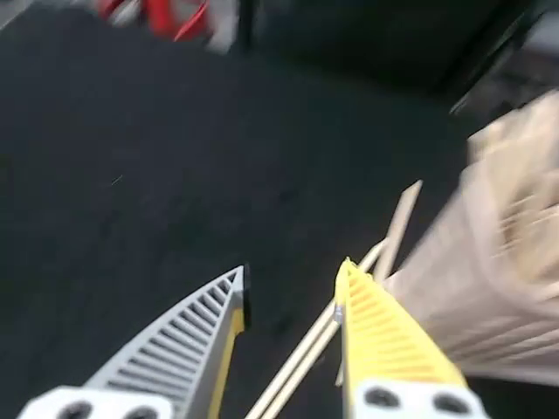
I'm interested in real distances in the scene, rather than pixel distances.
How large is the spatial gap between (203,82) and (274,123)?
0.10 meters

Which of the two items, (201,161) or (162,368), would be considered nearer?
(162,368)

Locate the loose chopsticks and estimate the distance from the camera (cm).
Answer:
[318, 331], 30.2 cm

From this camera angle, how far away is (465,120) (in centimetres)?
43.2

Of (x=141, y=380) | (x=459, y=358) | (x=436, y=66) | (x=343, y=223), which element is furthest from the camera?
(x=436, y=66)

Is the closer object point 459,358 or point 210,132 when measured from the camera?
point 459,358

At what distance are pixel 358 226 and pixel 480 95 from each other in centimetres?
119.6

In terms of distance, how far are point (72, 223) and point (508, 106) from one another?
1.37m

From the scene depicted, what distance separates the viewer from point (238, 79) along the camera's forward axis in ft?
1.48

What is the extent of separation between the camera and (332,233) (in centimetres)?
35.1

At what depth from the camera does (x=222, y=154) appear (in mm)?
392

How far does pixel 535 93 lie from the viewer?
1309mm

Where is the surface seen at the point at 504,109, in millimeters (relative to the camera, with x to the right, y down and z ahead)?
(751, -304, 1272)

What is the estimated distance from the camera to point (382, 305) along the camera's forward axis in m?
0.11

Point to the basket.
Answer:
[490,262]

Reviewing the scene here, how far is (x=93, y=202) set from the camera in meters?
0.35

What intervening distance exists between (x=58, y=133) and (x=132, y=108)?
7.5 cm

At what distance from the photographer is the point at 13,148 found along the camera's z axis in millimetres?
383

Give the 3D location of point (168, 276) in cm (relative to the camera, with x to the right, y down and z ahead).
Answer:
(-8.2, 5.8, 32.2)
